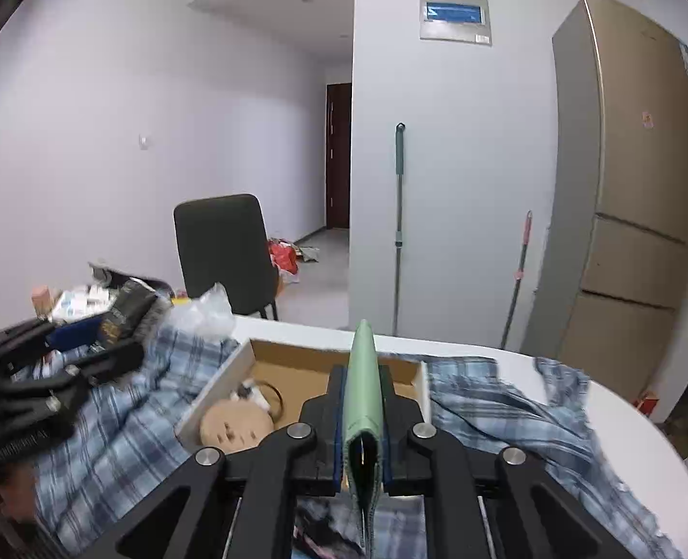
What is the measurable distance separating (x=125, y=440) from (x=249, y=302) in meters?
0.975

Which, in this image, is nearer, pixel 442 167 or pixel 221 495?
pixel 221 495

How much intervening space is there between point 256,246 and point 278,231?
2.046 metres

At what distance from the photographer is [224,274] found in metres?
1.088

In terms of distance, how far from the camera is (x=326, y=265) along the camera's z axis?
2.986 meters

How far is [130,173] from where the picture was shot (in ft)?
4.375

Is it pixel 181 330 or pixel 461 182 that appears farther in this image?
pixel 461 182

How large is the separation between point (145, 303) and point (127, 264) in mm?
1759

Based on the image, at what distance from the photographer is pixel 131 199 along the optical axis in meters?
1.384

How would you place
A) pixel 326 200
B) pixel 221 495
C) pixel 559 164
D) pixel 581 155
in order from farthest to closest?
pixel 326 200
pixel 559 164
pixel 581 155
pixel 221 495

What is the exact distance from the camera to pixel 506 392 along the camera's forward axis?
30.7 cm

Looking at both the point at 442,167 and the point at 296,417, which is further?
the point at 442,167

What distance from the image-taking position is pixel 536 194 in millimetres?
1057

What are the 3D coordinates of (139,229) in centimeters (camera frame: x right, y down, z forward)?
(-125.5, -32.6, 148.8)

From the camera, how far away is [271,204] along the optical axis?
290.6 cm

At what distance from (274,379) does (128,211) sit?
1658 mm

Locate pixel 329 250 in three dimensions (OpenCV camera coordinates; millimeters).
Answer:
(-168, -335, 3422)

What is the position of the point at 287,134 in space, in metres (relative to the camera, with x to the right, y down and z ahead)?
(-0.626, -1.592, 2.919)

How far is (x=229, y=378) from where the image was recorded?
0.333 meters

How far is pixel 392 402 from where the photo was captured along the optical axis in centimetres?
9.4

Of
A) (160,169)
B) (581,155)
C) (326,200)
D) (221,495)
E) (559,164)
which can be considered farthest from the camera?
(326,200)

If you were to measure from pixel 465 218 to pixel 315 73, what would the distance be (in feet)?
10.608

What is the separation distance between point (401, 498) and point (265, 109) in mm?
3014
